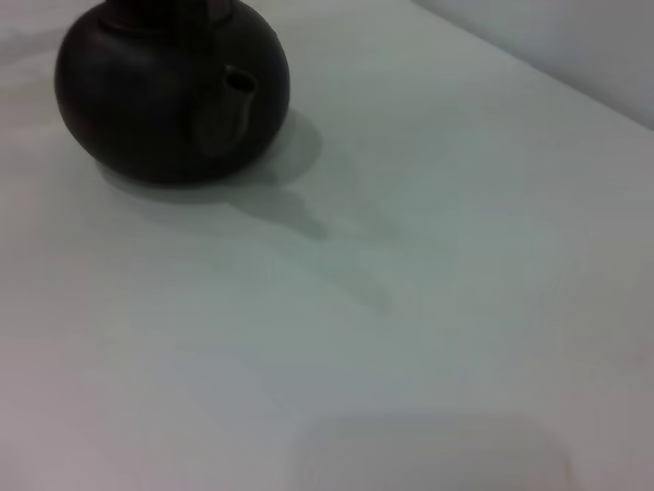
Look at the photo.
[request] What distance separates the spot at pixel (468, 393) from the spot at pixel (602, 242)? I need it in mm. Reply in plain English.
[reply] The real-world distance between the spot at pixel (468, 393) and the spot at pixel (602, 242) is approximately 129 mm.
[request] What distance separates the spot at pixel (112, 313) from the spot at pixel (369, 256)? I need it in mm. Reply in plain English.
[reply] The real-world distance between the spot at pixel (112, 313) and the spot at pixel (369, 256) is approximately 127 mm.
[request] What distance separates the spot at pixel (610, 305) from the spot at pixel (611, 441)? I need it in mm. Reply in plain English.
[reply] The real-world distance between the spot at pixel (610, 305) and the spot at pixel (611, 441) is approximately 76 mm.
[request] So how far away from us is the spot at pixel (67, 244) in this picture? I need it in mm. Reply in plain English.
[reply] The spot at pixel (67, 244) is at a depth of 321 mm.
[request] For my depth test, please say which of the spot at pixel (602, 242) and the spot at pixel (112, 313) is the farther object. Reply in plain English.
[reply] Comparing the spot at pixel (602, 242) with the spot at pixel (112, 313), the object at greater depth is the spot at pixel (602, 242).
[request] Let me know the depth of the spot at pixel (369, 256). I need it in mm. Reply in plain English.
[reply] The camera is separated from the spot at pixel (369, 256) by 319 mm.
